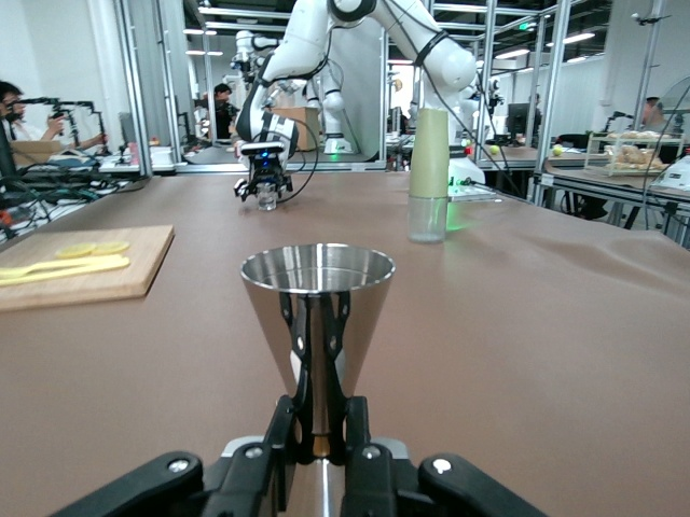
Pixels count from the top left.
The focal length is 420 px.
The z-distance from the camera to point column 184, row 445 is 282 mm.
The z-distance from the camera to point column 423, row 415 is 310 mm.
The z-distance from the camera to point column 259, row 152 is 1061 mm.
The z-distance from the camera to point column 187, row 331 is 439 mm.
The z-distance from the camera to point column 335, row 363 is 125 mm.
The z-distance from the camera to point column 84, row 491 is 245 mm.
